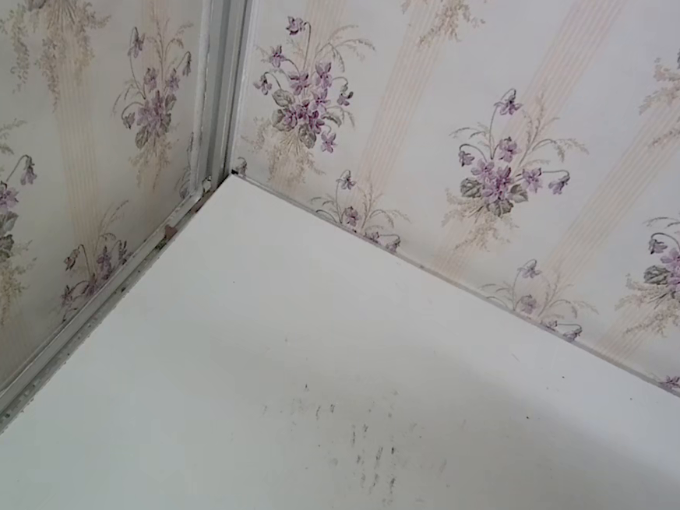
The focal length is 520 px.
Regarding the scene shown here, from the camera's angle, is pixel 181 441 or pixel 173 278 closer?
pixel 181 441

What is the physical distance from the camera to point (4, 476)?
0.360 metres

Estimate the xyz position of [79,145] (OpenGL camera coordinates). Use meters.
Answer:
(-0.217, 0.085, -0.425)

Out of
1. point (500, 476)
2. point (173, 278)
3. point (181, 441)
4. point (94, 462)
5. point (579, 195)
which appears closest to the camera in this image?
point (94, 462)

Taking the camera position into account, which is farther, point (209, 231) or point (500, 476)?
point (209, 231)

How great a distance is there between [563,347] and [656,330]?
0.337 feet

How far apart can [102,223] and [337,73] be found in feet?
0.926

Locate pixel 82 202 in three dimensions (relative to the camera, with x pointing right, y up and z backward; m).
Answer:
(-0.233, 0.044, -0.459)

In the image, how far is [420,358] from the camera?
54.2cm

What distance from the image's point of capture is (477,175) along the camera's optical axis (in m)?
0.582

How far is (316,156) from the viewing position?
0.629 m

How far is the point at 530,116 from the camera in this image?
21.00 inches

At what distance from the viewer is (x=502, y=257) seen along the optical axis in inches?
24.59

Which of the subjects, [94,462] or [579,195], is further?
[579,195]

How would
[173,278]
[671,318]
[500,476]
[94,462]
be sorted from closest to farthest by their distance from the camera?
[94,462] → [500,476] → [173,278] → [671,318]

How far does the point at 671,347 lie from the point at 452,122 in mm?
346

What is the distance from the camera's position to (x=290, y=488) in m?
0.416

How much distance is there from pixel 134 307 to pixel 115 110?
0.168 meters

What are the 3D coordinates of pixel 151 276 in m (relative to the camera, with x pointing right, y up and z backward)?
(-0.192, -0.021, -0.514)

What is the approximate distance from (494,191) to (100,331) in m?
0.423

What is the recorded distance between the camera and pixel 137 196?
0.549 m

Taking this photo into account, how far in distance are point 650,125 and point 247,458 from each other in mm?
454

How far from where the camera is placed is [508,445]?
19.83 inches
